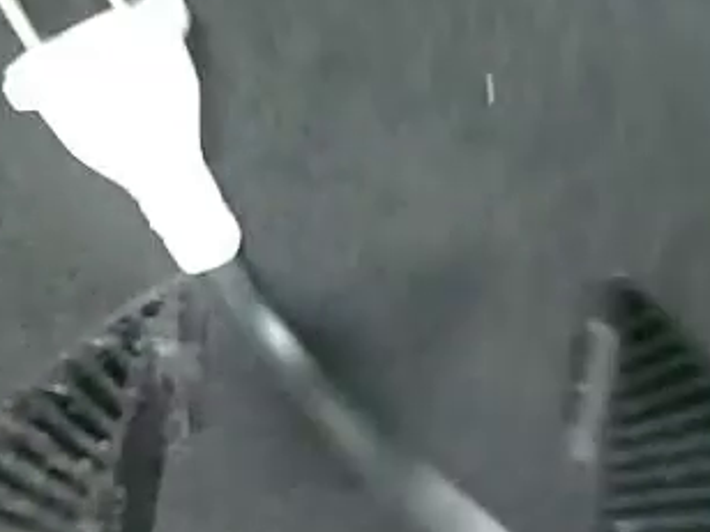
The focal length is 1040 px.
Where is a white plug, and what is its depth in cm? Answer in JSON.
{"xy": [109, 84], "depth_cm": 14.8}
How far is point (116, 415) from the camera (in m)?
0.105
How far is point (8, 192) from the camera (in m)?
0.159
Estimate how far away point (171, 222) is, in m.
0.158
